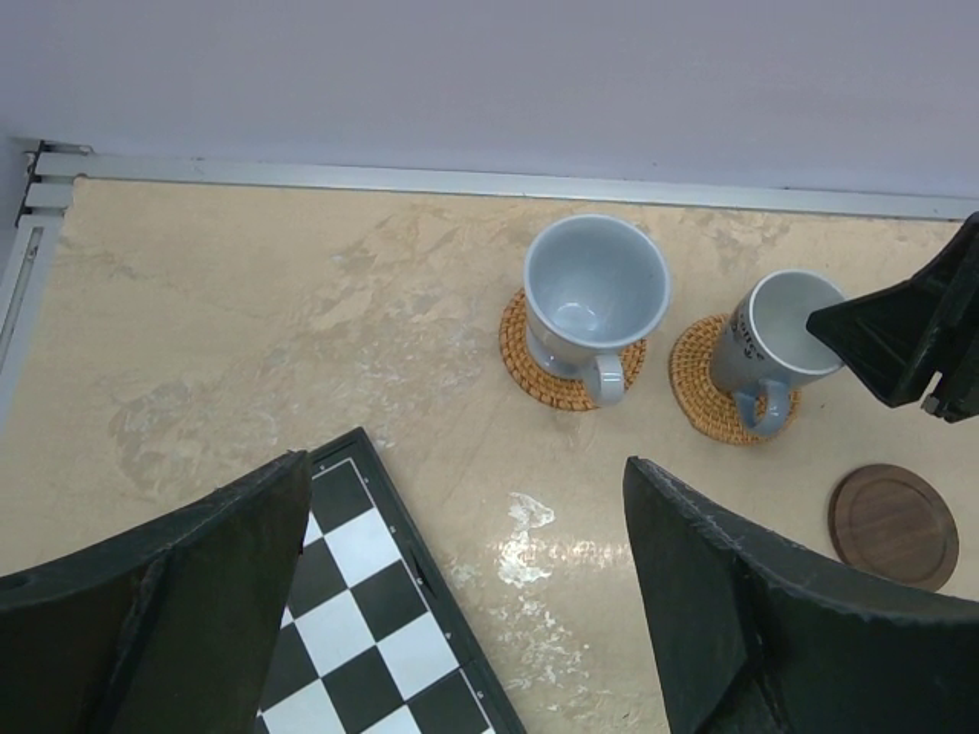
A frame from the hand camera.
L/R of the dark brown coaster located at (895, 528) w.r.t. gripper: right
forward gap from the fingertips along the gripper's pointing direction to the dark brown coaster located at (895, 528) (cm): 10.8
